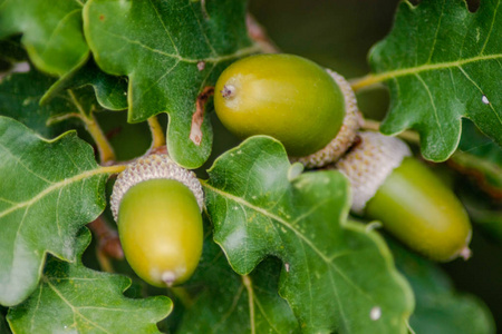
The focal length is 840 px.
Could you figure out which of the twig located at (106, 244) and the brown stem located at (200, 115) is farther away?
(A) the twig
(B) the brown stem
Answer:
A
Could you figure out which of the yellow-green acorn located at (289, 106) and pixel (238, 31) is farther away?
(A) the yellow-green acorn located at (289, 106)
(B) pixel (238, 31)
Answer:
B
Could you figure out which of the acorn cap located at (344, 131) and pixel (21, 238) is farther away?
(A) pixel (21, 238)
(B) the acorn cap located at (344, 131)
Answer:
B
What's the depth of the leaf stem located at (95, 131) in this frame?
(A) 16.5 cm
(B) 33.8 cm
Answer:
A
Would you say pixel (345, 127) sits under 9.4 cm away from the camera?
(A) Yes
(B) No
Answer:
B
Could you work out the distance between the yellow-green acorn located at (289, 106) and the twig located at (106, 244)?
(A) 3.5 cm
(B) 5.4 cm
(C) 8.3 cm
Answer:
B
